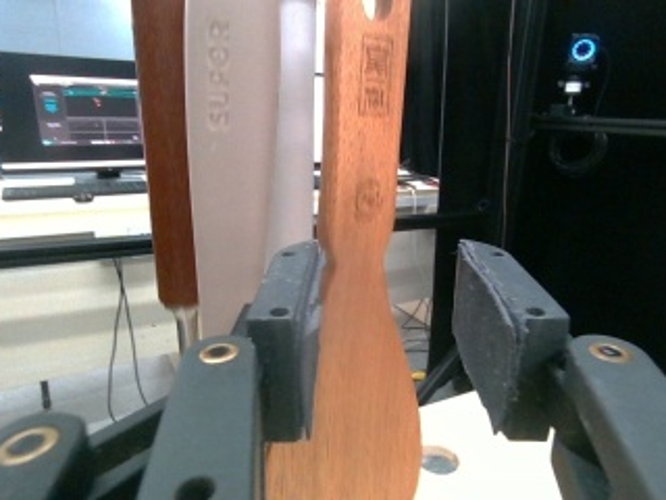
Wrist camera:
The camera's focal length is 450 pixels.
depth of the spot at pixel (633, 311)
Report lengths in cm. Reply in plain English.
The z-distance from the camera to the spot at pixel (633, 311) is 119.0 cm.

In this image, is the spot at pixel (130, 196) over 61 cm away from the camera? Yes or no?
Yes.

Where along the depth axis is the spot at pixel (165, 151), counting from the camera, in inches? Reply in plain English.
The z-distance from the camera to the spot at pixel (165, 151) is 5.1 in.

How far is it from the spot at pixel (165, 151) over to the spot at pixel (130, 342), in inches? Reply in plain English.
The spot at pixel (130, 342) lies at a distance from the spot at pixel (165, 151) of about 55.2 in.

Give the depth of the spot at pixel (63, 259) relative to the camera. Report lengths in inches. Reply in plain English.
In camera coordinates, the spot at pixel (63, 259) has a depth of 35.2 in.

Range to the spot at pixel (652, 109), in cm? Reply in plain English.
The spot at pixel (652, 109) lies at roughly 108.5 cm from the camera.

